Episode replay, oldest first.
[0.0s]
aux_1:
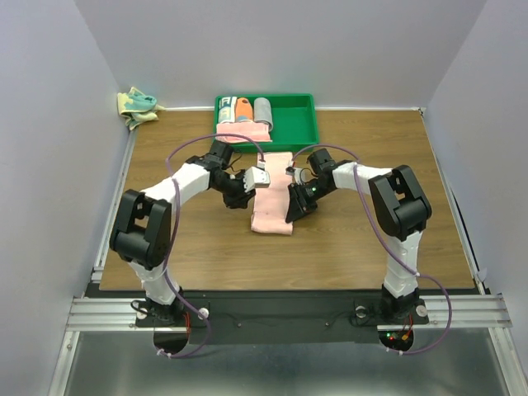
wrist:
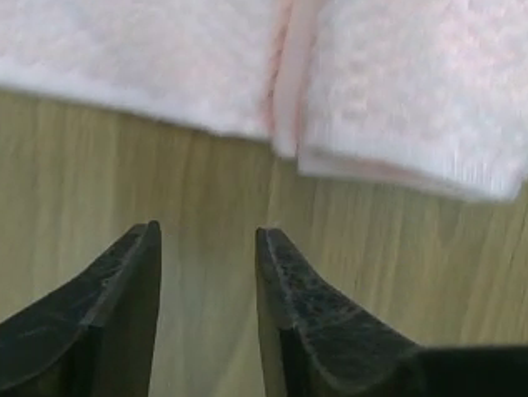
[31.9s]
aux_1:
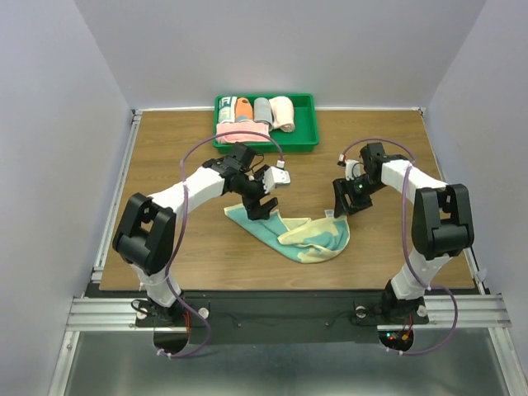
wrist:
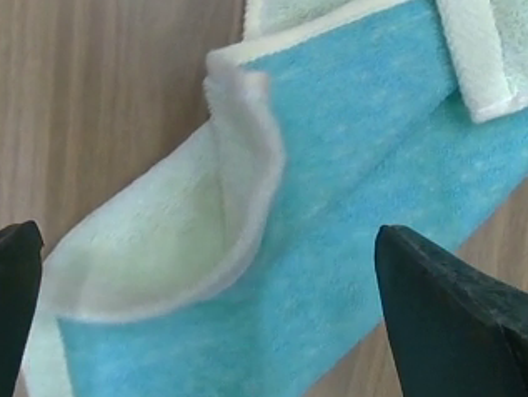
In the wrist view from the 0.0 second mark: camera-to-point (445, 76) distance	18 cm
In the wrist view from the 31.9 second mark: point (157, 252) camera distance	22 cm
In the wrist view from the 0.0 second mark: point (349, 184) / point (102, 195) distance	7 cm
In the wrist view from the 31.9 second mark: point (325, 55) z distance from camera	20 cm
